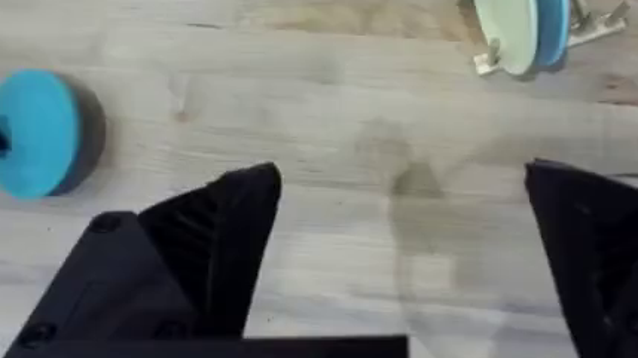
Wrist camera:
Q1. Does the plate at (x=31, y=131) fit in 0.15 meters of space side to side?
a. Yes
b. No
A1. a.

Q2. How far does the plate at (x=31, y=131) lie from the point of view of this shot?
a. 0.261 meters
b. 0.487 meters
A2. b.

